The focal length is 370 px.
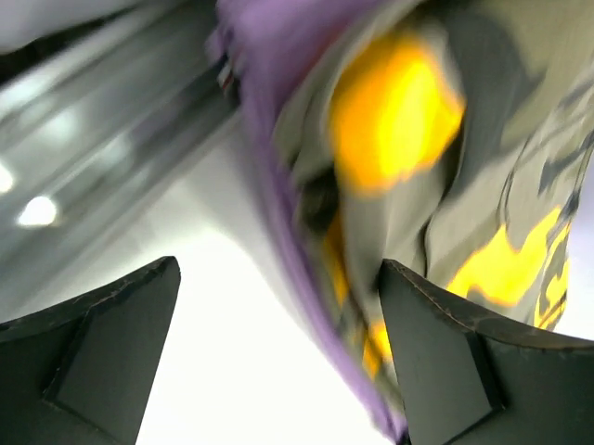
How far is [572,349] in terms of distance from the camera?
0.047 m

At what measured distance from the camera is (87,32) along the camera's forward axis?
0.438ft

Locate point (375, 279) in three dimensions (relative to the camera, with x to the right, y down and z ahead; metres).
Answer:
(0.036, 0.023, 0.155)

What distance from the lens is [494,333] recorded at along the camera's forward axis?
0.072 metres

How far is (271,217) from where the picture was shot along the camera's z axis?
0.204 m

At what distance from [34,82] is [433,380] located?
0.157 metres

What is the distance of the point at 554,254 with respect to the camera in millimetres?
297

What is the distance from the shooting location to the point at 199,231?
0.174 metres

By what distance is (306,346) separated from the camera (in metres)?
0.238

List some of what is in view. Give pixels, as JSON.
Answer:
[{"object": "trousers", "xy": [408, 120]}]

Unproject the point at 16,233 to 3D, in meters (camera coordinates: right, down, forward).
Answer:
(-0.097, 0.003, 0.128)

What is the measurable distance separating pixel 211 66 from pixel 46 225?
0.097 m

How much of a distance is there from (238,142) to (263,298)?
87mm

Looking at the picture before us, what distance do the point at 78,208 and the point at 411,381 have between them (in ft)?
0.441

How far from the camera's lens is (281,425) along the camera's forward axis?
0.763 feet

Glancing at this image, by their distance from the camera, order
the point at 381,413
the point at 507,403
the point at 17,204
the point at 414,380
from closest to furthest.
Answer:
the point at 507,403 → the point at 414,380 → the point at 17,204 → the point at 381,413

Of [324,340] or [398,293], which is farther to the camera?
[324,340]
